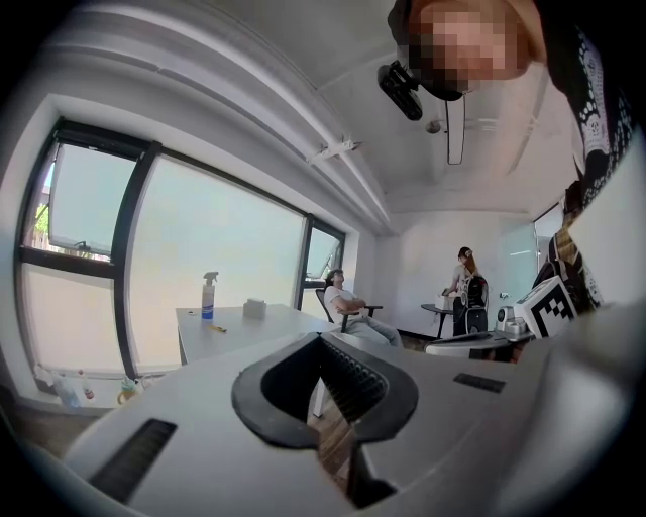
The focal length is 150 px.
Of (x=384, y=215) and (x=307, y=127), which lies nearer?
(x=307, y=127)

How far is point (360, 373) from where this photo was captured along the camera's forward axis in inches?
2.51

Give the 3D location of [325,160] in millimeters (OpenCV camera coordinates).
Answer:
(46, -821, 1133)

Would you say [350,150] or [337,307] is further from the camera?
[337,307]

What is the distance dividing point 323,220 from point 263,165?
113.2 centimetres

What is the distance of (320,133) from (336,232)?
1.57m

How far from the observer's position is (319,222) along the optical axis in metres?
2.02

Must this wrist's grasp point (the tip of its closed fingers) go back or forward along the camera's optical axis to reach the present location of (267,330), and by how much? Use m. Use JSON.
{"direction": "forward", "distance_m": 0.573}

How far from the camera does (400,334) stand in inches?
98.86

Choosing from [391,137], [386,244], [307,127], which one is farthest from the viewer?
[386,244]

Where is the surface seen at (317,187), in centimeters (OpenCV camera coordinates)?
(-2.7, -75.9, 152.0)

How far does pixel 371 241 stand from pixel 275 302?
6.926 feet

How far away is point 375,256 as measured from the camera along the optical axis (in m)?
3.04

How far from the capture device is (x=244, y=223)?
51.32 inches

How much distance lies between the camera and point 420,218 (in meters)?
2.65

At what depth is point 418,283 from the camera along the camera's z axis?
2.52 meters

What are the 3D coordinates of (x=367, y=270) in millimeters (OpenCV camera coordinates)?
(881, 203, 2732)

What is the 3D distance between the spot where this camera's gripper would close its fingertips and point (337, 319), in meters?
1.65

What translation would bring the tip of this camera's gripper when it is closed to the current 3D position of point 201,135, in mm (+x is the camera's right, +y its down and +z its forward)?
(-740, -816, 531)

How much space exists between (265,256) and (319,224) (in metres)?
0.87

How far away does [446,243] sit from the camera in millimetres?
2325

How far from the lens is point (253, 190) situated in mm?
1267

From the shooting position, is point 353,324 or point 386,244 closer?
point 353,324

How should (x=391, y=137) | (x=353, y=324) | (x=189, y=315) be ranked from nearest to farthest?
(x=189, y=315) < (x=353, y=324) < (x=391, y=137)

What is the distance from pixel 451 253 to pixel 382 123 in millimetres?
2434

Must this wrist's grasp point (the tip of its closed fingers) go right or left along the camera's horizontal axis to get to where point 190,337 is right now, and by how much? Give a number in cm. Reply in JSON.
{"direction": "left", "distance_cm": 49.8}

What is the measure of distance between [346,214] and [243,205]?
131.0 centimetres
